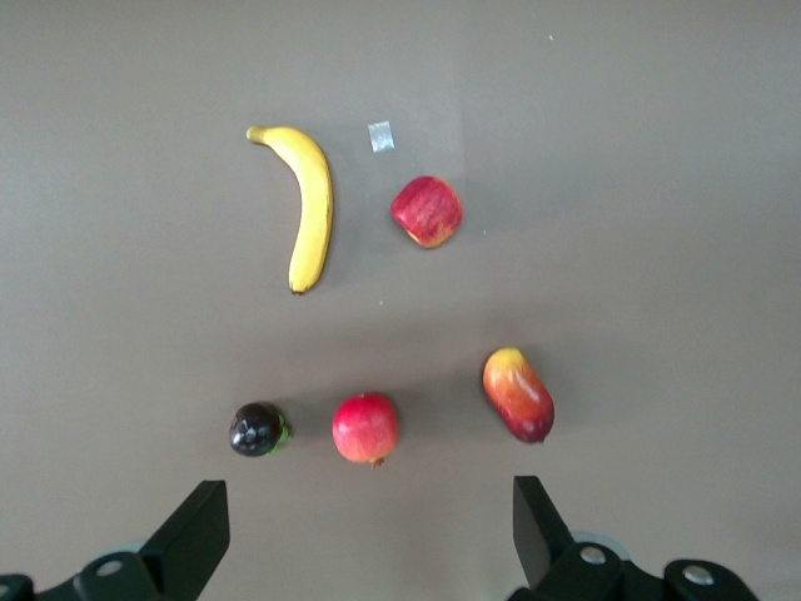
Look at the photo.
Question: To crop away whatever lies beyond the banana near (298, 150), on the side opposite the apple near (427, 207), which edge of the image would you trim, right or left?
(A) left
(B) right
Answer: A

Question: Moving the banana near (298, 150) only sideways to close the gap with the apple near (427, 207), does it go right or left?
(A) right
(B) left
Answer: A

